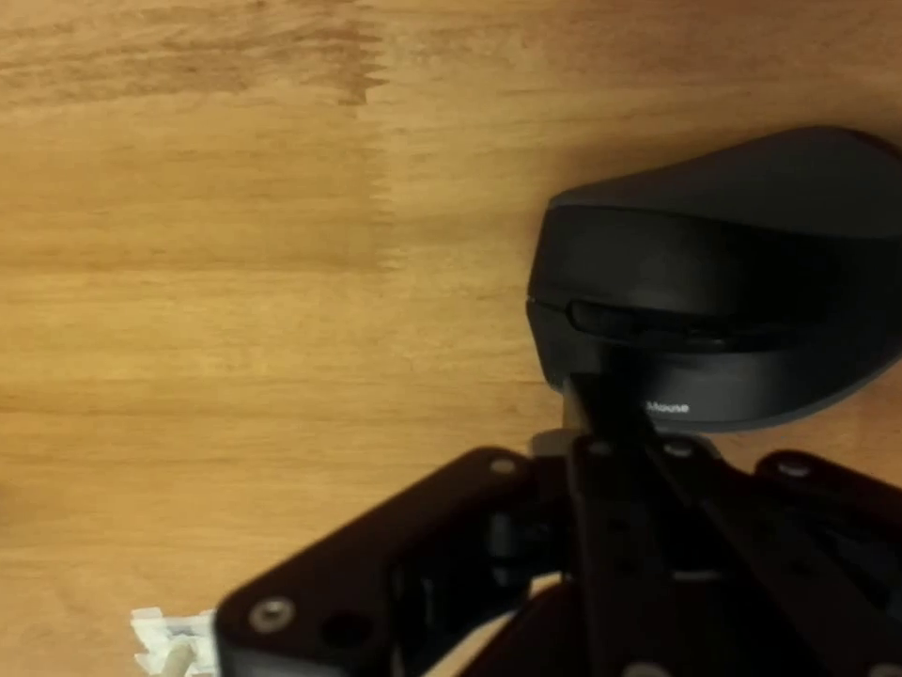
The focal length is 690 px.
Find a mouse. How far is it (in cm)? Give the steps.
Location: (747, 269)
Opposite edges: (713, 153), (786, 421)
Apparent size = √((786 - 713)² + (421 - 153)²) = 278 px
Real size ≈ 6.5 cm
Depth = focal length × real size / apparent size = 690 × 6.5 / 278 = 16.1 cm
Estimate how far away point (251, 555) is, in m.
0.247
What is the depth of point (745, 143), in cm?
16.4
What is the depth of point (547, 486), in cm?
12.4
